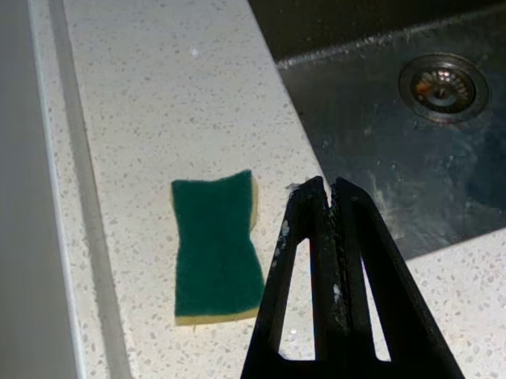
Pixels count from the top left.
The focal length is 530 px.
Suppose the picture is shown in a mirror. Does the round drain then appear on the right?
No
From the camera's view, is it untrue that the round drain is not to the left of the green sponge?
No
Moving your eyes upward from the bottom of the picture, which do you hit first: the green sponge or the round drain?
The green sponge
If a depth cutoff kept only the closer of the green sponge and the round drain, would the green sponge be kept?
Yes
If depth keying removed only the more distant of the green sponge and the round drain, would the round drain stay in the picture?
No
